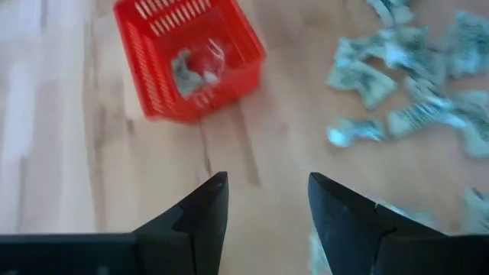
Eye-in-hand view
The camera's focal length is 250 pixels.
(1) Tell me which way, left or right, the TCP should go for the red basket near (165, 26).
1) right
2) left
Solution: 2
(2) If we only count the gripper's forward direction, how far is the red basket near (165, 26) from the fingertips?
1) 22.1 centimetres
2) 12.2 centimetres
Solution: 1
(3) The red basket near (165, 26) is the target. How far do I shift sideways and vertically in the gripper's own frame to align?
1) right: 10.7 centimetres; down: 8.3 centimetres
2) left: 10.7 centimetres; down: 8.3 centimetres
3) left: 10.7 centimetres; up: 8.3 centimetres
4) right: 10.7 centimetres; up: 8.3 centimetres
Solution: 3
